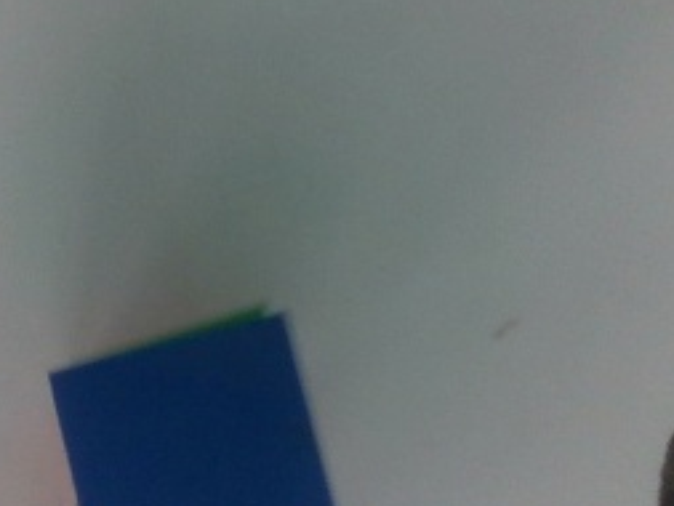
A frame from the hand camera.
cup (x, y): Cup not visible
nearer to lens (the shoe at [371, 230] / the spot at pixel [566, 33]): Not in the image
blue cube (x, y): [195, 467]
